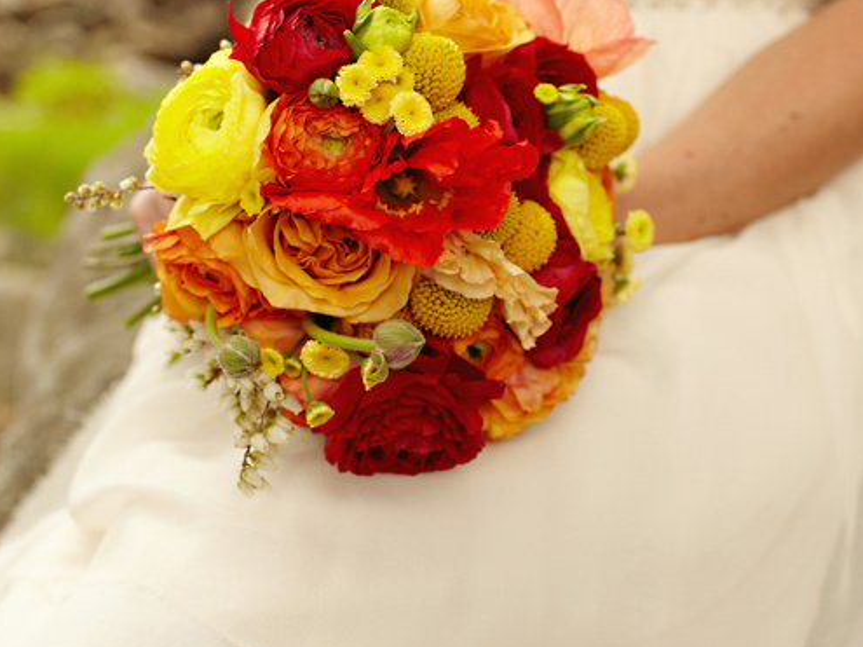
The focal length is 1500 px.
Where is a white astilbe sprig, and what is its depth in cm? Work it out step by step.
Location: (239, 403)
Edges: (189, 323), (276, 464)
Apparent span = √((276 - 189)² + (464 - 323)²) = 166 px
Physical span ≈ 7.3 cm
Distance from the camera = focal length · physical span / apparent span = 1500 · 7.3 / 166 = 66.0 cm
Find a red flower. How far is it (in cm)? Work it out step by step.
Location: (426, 190)
Edges: (276, 204), (534, 156)
Apparent span = √((534 - 276)² + (204 - 156)²) = 262 px
Physical span ≈ 11.0 cm
Distance from the camera = focal length · physical span / apparent span = 1500 · 11.0 / 262 = 63.0 cm
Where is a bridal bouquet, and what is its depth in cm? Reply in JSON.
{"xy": [396, 208], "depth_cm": 63.7}
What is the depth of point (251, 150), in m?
0.631
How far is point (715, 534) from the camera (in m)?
0.728
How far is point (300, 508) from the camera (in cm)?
70.4
